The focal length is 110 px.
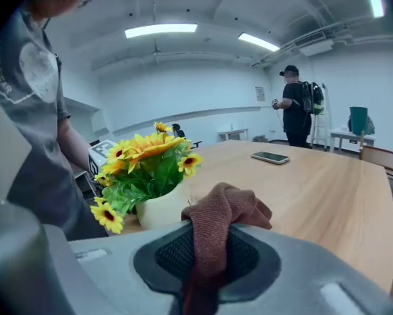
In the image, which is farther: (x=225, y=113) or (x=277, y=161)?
(x=225, y=113)

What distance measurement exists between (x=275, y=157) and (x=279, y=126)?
14.638 ft

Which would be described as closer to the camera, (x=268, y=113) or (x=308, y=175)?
(x=308, y=175)

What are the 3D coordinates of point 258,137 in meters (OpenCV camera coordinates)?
(2.318, -0.812, 3.667)

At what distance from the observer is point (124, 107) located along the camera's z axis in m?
2.651

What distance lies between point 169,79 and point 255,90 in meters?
2.966

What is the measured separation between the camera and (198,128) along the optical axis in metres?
3.276

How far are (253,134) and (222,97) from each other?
1.772 meters

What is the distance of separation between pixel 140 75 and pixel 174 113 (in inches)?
59.24

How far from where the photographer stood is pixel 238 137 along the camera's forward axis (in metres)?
3.594

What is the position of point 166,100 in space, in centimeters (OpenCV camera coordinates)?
(-87.3, -161.4, 287.9)

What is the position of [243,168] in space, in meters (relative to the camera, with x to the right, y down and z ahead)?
(0.179, 0.042, 0.387)

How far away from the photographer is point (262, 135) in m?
3.764

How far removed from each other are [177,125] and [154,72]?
1.823 m

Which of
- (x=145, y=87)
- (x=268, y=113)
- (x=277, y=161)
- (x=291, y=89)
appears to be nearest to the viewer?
(x=277, y=161)

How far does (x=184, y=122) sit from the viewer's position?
124.09 inches

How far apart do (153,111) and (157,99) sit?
34.4 cm

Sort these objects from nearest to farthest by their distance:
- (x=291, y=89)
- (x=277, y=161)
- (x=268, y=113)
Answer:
(x=277, y=161) → (x=291, y=89) → (x=268, y=113)

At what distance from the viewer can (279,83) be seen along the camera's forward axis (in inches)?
116.00

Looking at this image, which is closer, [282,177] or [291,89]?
[282,177]

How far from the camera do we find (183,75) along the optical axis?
2795mm

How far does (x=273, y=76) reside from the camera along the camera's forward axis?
3.048 metres

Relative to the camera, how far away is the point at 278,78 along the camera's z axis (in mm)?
2887
